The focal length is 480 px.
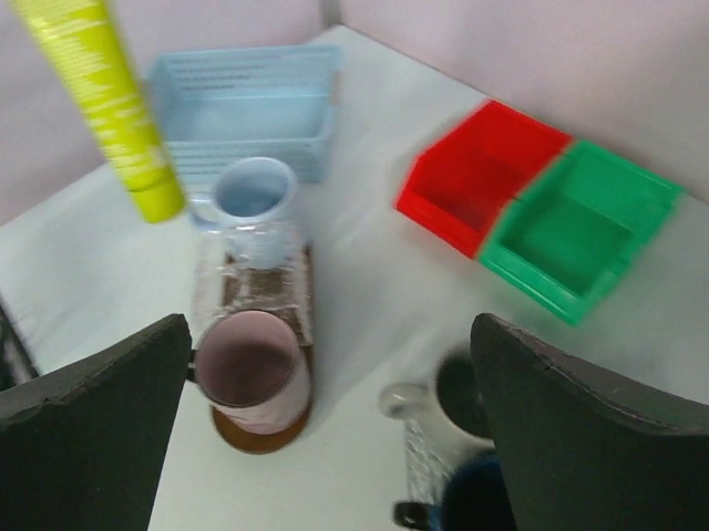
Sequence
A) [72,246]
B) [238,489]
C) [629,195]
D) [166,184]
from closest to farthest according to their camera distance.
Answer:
1. [166,184]
2. [238,489]
3. [629,195]
4. [72,246]

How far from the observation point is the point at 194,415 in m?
0.47

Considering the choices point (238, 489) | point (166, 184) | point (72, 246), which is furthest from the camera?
point (72, 246)

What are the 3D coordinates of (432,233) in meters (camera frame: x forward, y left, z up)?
(0.584, -0.094, 0.038)

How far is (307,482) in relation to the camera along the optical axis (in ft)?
1.42

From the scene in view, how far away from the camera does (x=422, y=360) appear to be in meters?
0.49

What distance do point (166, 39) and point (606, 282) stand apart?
2.263 feet

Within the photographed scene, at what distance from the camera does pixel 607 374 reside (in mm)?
97

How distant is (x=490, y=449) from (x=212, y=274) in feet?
0.94

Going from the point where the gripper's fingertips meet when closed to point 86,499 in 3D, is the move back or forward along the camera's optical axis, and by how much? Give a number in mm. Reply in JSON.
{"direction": "back", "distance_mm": 64}

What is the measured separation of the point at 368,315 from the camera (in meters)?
0.53

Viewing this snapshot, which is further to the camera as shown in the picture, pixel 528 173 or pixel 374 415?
pixel 528 173

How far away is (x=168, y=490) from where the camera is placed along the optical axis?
434mm

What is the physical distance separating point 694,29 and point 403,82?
1.237 feet

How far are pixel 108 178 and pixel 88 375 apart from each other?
27.35 inches

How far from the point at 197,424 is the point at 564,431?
444mm

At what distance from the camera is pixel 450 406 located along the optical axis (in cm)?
43.3

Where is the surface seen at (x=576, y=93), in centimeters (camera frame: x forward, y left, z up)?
(63.7, -29.0, 22.6)

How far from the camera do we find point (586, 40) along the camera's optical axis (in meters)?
0.59

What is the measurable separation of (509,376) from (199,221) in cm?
47.3

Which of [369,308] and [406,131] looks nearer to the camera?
[369,308]

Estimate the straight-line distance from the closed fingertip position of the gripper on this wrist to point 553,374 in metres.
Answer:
0.07

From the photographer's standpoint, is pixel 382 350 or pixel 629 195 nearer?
pixel 382 350

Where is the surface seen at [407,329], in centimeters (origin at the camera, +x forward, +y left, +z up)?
(51.4, -5.6, -6.8)

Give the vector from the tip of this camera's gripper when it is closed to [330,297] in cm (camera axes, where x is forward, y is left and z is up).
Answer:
(39.5, 1.9, -1.8)

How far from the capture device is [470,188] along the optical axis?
0.61 metres

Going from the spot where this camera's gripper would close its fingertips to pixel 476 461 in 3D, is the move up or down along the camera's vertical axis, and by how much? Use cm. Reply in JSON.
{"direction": "down", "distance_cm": 12.6}
